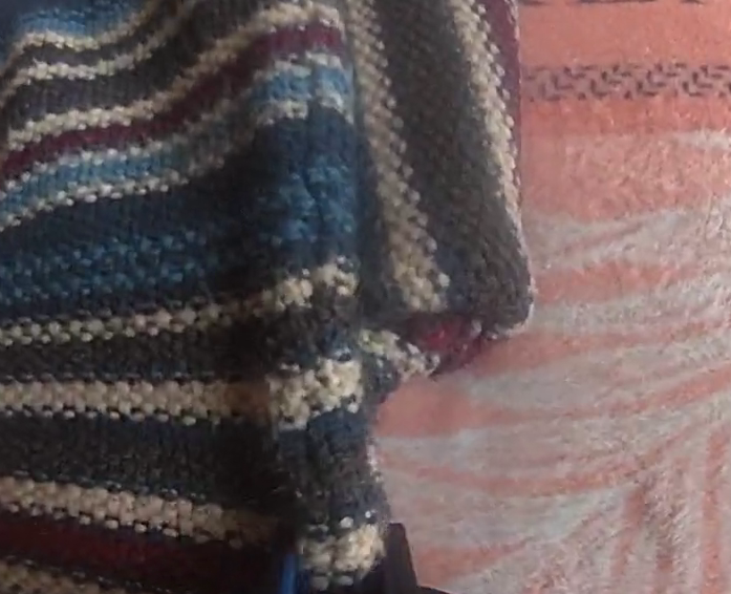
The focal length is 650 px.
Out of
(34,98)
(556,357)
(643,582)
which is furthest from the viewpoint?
(34,98)

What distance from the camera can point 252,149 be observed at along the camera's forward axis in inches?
5.47

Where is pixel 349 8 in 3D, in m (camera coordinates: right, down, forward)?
(-0.004, -0.078, 0.162)

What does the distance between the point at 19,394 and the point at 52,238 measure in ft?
0.136

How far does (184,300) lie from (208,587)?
0.203 feet

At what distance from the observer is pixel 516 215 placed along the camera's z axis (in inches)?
5.25

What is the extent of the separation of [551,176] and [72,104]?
5.29 inches

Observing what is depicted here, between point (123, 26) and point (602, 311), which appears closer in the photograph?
point (602, 311)

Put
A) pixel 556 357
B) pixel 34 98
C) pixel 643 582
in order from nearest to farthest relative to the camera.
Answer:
pixel 643 582 → pixel 556 357 → pixel 34 98

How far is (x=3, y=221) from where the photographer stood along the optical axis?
16.3cm

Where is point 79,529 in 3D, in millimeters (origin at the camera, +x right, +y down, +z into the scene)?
(-65, 52, 129)

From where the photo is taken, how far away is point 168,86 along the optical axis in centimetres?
16.4

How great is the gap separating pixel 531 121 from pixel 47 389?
14.0 centimetres

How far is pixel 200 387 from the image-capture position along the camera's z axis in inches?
5.15

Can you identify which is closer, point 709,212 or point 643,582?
point 643,582

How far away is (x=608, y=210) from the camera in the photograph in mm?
147

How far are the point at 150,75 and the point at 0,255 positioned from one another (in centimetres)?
6.6

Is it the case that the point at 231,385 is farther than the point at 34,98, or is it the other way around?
the point at 34,98

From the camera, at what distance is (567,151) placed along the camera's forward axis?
6.15 inches

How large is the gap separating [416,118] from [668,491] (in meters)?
0.098

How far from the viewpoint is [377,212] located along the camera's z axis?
0.138 metres

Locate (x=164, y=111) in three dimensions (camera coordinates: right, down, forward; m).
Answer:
(-0.053, -0.051, 0.162)

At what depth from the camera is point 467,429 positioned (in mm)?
136
